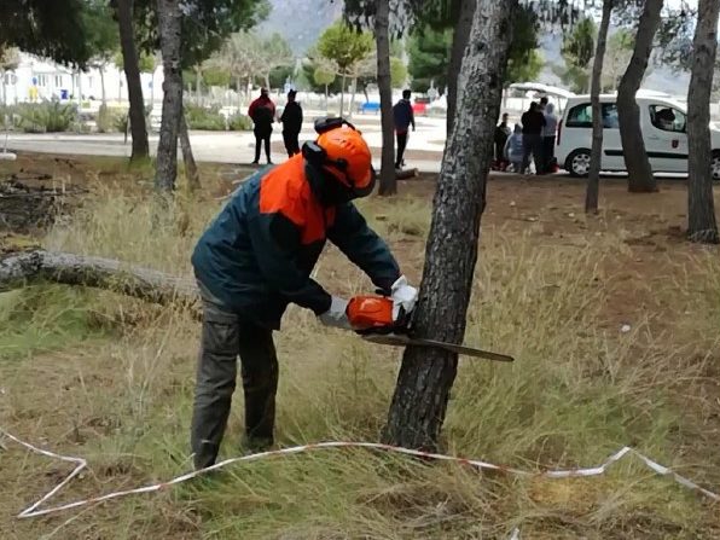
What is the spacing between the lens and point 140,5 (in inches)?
778

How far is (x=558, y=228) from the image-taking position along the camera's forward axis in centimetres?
1104

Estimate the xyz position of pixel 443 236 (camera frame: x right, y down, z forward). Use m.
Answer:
(0.29, -0.12, 3.46)

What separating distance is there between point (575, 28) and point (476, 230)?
16.3 meters

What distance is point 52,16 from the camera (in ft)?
61.1

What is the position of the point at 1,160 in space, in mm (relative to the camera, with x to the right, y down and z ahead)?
(-6422, -1971, 17660)

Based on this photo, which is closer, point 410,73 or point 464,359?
point 464,359

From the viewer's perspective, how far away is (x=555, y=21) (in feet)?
57.9

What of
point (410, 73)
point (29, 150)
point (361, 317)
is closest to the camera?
point (361, 317)

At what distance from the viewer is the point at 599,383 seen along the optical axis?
14.6 feet

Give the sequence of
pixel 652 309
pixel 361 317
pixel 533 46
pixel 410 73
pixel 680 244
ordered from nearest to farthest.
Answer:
pixel 361 317, pixel 652 309, pixel 680 244, pixel 533 46, pixel 410 73

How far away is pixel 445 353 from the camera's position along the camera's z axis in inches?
137

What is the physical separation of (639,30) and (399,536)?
13244 millimetres

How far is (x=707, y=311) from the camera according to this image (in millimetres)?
5780

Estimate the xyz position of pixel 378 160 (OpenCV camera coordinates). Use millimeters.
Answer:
(447, -2623, 23500)

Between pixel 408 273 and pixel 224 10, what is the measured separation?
1409 cm

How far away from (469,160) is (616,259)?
552 cm

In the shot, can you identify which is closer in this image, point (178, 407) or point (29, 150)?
point (178, 407)

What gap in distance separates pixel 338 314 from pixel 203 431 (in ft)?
2.36

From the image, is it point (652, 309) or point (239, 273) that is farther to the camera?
point (652, 309)

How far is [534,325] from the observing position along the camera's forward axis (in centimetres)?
471

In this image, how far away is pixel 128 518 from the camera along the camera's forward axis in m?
3.42

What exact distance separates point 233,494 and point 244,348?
556mm
